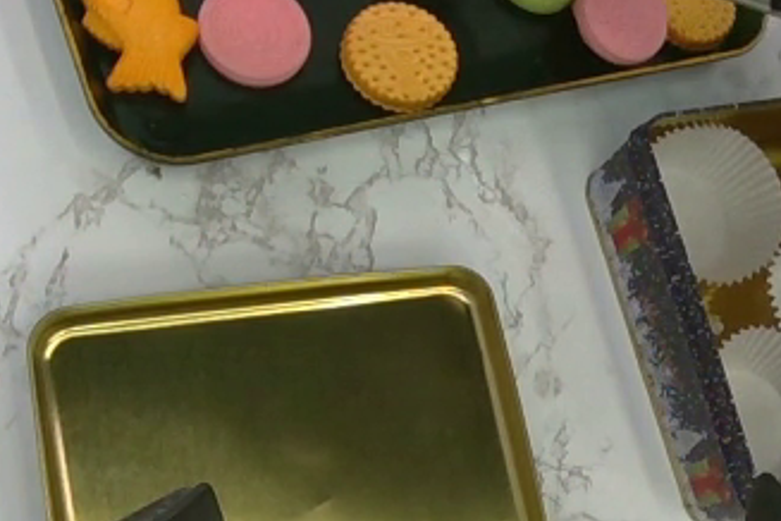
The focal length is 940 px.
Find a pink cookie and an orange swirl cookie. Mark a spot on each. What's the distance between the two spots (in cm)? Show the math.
Pink cookie: pixel (254, 29), depth ≈ 37.4 cm
Orange swirl cookie: pixel (700, 17), depth ≈ 44.5 cm
Offset across the image ≈ 19.8 cm
Depth offset = 44.5 − 37.4 = 7.1 cm
Total distance = √(offset across the image² + depth offset²) = √(19.8² + 7.1²) = 21.0 cm
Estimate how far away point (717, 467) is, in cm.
37.4
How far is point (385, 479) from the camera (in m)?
0.362
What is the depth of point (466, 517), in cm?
36.9
